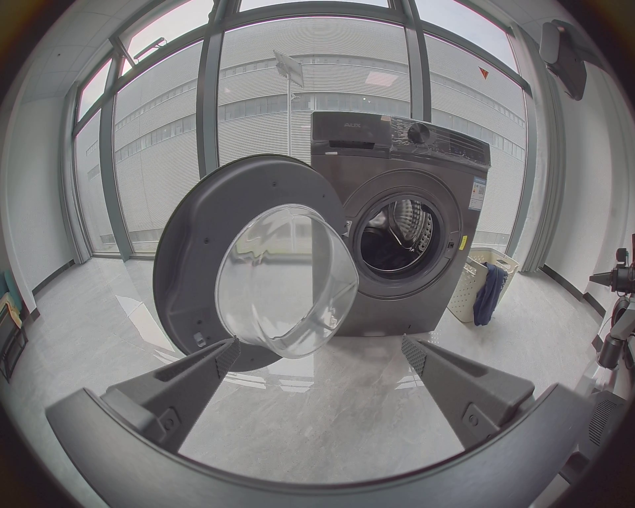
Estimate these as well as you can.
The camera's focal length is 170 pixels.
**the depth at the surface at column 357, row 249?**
535 mm from the camera.

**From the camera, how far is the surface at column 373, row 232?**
It's 789 mm away.

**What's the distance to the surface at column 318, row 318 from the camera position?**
It's 401 mm away.

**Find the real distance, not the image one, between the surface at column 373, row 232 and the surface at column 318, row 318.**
534 mm

